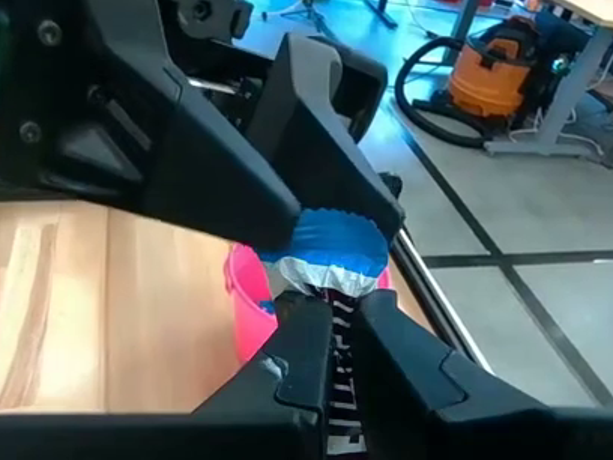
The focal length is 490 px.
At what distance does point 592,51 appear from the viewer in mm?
2662

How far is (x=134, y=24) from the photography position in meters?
0.11

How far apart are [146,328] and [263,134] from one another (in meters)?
0.38

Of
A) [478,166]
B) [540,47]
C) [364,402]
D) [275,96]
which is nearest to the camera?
[364,402]

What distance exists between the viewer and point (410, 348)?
7.6 centimetres

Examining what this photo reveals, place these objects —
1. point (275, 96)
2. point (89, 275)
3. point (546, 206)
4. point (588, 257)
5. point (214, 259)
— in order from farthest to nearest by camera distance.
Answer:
point (546, 206) → point (588, 257) → point (214, 259) → point (89, 275) → point (275, 96)

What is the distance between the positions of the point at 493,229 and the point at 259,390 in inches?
94.09

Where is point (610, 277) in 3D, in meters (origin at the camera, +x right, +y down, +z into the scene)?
(1.355, 0.211, 2.175)

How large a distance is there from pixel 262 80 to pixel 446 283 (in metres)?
1.85

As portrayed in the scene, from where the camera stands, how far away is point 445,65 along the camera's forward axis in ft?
12.15

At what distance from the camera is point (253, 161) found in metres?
0.10

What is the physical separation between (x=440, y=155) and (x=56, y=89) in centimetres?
279.1

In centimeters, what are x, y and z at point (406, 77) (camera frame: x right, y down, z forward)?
(70.5, -107.8, 346.8)

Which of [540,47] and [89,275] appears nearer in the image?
[89,275]

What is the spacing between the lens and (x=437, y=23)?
4.76m

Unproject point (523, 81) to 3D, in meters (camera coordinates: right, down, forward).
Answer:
(1.360, -0.928, 3.070)

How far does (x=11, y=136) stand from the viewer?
0.379 feet

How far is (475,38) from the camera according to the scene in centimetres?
306.2

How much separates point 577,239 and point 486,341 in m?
1.00

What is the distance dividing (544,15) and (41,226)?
11.478 ft

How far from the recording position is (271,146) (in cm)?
15.6

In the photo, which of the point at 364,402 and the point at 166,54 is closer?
the point at 364,402

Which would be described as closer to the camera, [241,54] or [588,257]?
[241,54]
